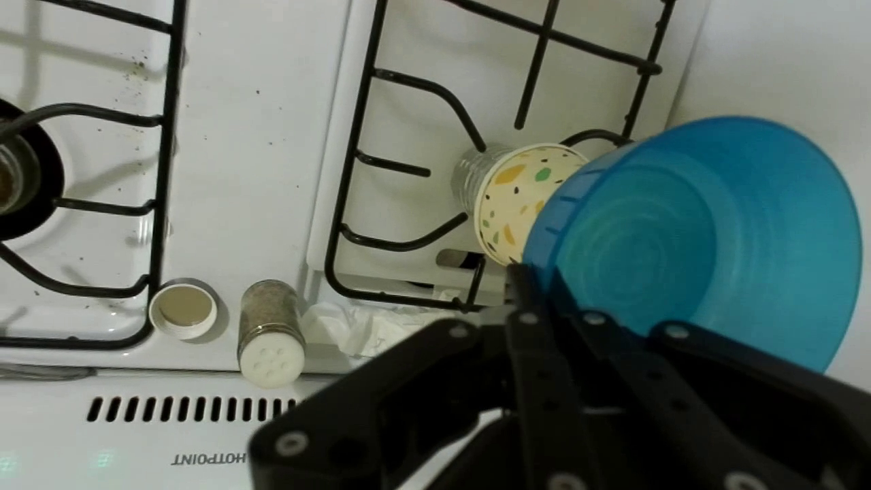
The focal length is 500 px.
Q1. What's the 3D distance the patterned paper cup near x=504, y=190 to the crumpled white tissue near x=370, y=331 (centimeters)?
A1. 19.9

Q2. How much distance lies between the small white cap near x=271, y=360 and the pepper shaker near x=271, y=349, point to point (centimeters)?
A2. 0.7

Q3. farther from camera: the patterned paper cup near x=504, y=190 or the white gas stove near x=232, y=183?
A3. white gas stove

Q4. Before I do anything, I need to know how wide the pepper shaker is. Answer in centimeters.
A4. 3.9

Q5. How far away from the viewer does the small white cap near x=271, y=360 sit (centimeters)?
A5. 31.5

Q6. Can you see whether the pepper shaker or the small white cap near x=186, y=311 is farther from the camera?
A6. small white cap

